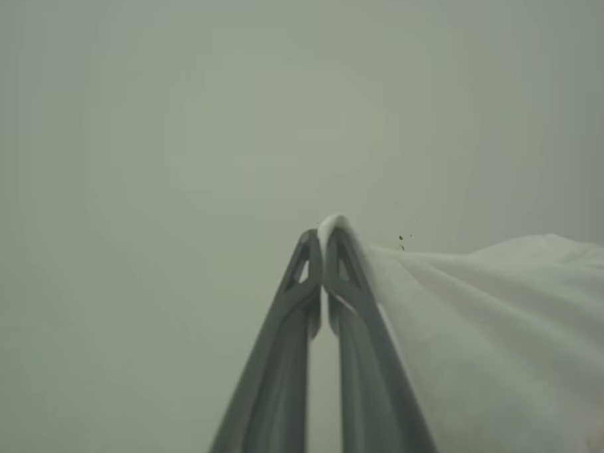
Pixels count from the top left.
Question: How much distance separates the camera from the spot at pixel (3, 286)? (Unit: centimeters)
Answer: 37.6 cm

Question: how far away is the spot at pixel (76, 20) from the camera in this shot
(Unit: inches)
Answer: 15.6 in

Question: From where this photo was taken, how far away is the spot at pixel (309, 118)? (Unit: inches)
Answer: 15.7 in

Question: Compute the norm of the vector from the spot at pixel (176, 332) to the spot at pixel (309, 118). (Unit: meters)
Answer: 0.275 m

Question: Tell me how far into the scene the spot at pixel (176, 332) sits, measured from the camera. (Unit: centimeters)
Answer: 32.3 cm

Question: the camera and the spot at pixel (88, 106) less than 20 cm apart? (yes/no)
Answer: no

